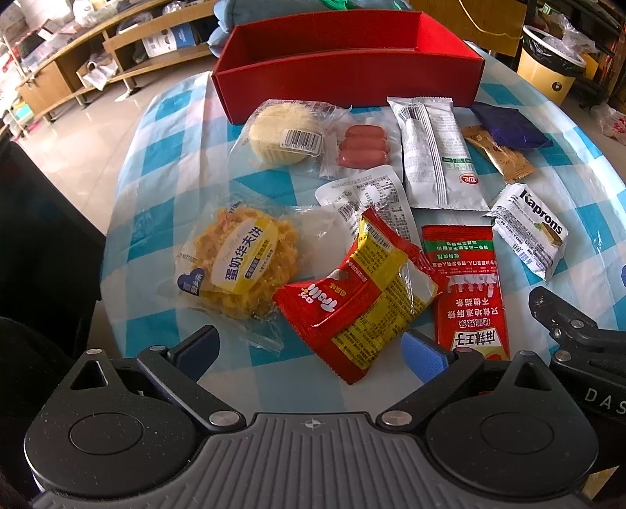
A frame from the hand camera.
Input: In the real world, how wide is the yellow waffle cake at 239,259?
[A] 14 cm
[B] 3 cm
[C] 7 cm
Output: C
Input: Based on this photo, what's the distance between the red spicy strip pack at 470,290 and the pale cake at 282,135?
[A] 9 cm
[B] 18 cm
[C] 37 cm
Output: B
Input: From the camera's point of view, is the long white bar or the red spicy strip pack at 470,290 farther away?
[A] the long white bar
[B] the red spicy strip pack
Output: A
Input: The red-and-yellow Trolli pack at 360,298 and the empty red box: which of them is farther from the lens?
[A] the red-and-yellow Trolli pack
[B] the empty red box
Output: B
